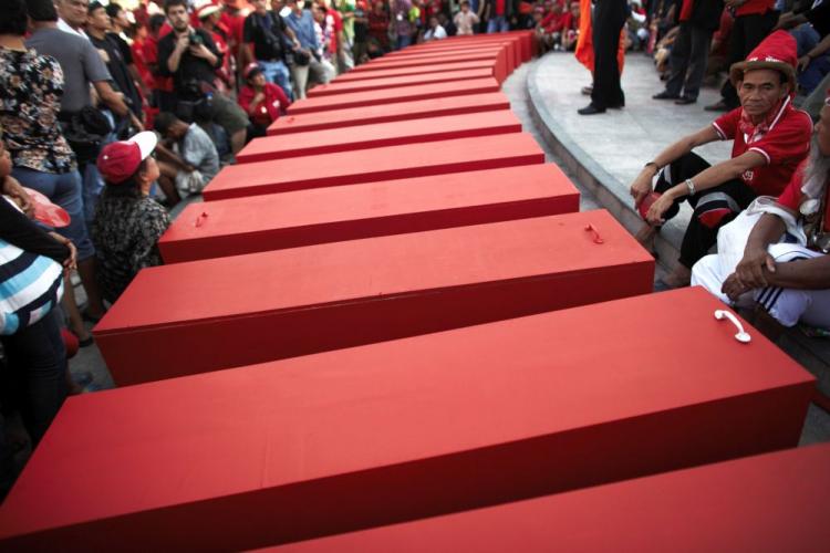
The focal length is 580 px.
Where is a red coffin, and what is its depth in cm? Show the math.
Location: (361, 291)
Edges: (95, 335), (644, 251)
Size in the image = √((644 − 95)² + (335 − 251)²) = 555 px
True size ≈ 170.3 cm
Distance = focal length × true size / size in the image = 580 × 170.3 / 555 = 178.0 cm
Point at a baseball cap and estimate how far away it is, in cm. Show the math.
Location: (125, 156)
Edges: (101, 174), (155, 134)
Size in the image = √((155 − 101)² + (174 − 134)²) = 67 px
True size ≈ 25.6 cm
Distance = focal length × true size / size in the image = 580 × 25.6 / 67 = 221.6 cm
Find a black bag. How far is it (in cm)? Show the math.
Location: (85, 132)
Edges: (83, 107), (87, 162)
Size in the image = √((87 − 83)² + (162 − 107)²) = 55 px
True size ≈ 26.6 cm
Distance = focal length × true size / size in the image = 580 × 26.6 / 55 = 280.5 cm
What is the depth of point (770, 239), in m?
1.938
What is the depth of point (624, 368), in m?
1.388
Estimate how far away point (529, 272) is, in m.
1.768
